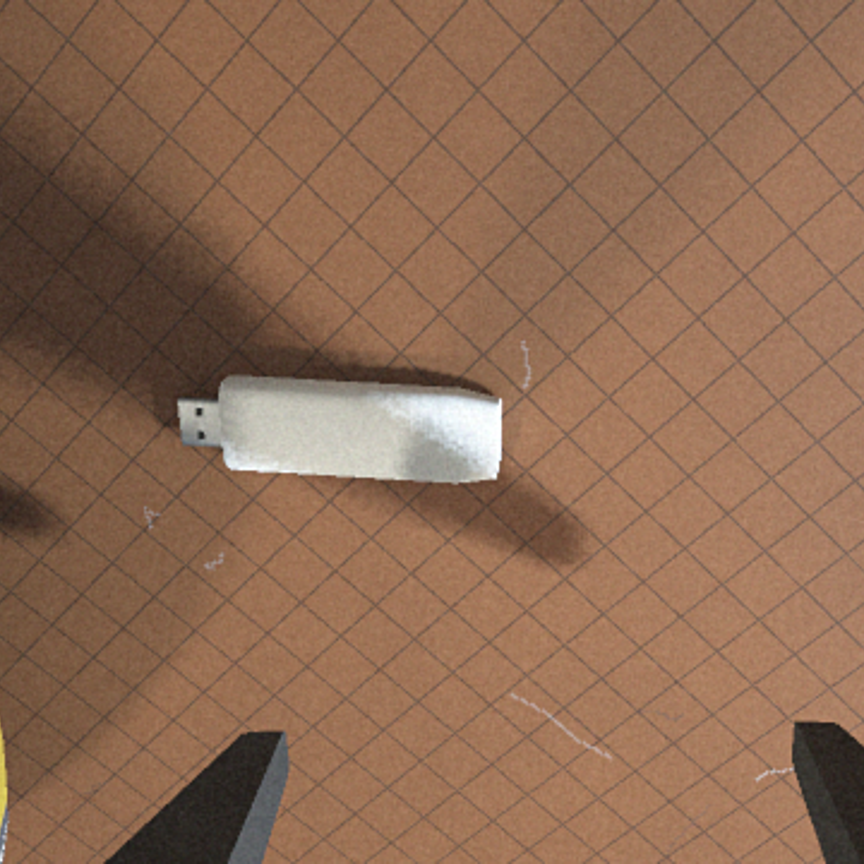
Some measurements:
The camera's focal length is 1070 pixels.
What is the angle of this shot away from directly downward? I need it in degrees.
24

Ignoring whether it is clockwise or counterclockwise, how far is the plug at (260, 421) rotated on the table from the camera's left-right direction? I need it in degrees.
0

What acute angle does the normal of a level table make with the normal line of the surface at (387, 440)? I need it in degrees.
0

